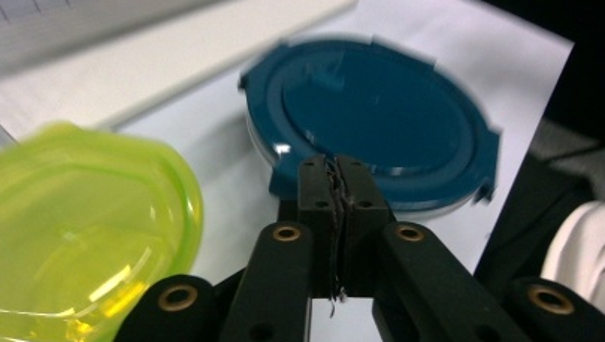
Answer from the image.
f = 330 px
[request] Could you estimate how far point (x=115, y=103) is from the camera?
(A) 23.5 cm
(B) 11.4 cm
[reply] (A) 23.5 cm
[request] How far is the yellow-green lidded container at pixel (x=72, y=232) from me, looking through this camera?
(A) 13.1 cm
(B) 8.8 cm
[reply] (A) 13.1 cm
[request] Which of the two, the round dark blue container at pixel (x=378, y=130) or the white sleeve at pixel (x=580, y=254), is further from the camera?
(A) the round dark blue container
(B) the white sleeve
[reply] (B) the white sleeve
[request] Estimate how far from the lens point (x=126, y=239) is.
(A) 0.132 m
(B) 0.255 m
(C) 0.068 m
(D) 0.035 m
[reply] (A) 0.132 m
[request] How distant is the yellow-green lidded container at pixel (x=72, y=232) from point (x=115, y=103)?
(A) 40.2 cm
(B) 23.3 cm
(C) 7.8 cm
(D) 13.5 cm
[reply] (D) 13.5 cm
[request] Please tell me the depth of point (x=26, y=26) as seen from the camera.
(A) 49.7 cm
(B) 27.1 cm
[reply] (B) 27.1 cm
